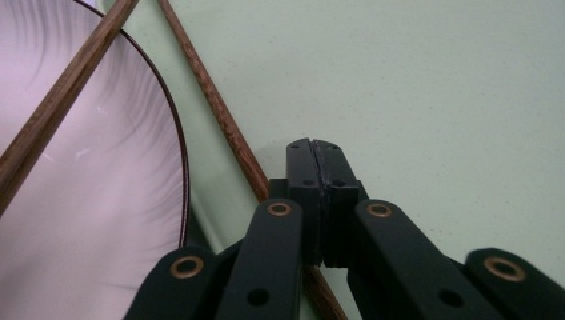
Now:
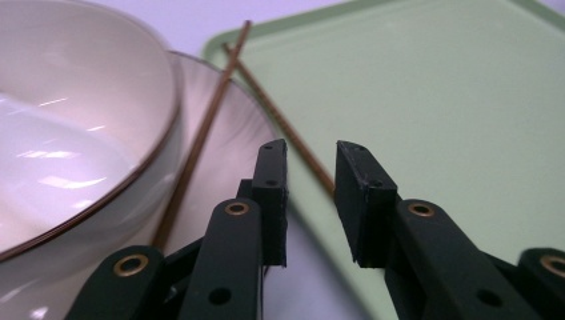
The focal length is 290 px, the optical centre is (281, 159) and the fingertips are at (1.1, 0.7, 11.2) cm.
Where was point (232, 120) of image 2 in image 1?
[128, 108]
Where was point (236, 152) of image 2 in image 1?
[133, 162]
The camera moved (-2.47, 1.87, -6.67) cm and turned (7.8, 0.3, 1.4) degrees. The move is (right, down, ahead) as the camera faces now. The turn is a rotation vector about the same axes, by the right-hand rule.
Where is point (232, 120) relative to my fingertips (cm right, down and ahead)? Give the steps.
In image 1: (128, 108)
Lens distortion: small
With the camera's turn undone = (128, 108) rotated by (-7.8, -0.3, -1.4) degrees = (127, 152)
Disparity in x = 127 - 232 = -105 px
Pixels from centre = 127 - 281 = -154 px
Depth = (focal length * move right - pixels from centre * move ahead) / disparity = (290 * (-2.47) - (-154) * (-6.67)) / (-105) = (-716.3 - 1027.18) / (-105) = -1743.48 / (-105) = 16.6 cm
Right of the camera = (x - centre x) * depth / focal length = (232 - 281) * 16.6 / 290 = -2.8 cm
Down from the camera = (y - centre y) * depth / focal length = (120 - 159) * 16.6 / 290 = -2.2 cm
Offset = (right, down, depth) - fingertips = (-2.8, -2.2, 16.6) - (1.1, 0.7, 11.2) = (-3.9, -2.9, 5.4) cm
If I closed now, would that point be between the fingertips? no
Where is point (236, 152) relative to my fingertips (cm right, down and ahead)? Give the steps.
In image 1: (133, 162)
Lens distortion: small
With the camera's turn undone = (133, 162) rotated by (-7.8, -0.3, -1.4) degrees = (130, 206)
Disparity in x = 130 - 236 = -106 px
Pixels from centre = 130 - 281 = -151 px
Depth = (focal length * move right - pixels from centre * move ahead) / disparity = (290 * (-2.47) - (-151) * (-6.67)) / (-106) = (-716.3 - 1007.17) / (-106) = -1723.47 / (-106) = 16.3 cm
Right of the camera = (x - centre x) * depth / focal length = (236 - 281) * 16.3 / 290 = -2.5 cm
Down from the camera = (y - centre y) * depth / focal length = (152 - 159) * 16.3 / 290 = -0.4 cm
Offset = (right, down, depth) - fingertips = (-2.5, -0.4, 16.3) - (1.1, 0.7, 11.2) = (-3.6, -1.1, 5.1) cm
If I closed now, would that point be between the fingertips? no
